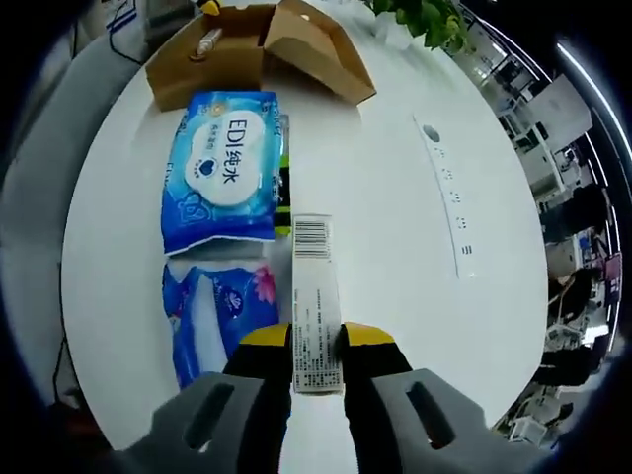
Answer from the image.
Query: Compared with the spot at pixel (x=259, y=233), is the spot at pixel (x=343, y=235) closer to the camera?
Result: no
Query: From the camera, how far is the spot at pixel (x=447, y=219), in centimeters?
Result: 25.7 cm
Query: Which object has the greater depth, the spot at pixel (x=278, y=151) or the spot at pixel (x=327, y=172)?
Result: the spot at pixel (x=327, y=172)
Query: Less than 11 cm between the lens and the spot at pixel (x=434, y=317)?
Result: no
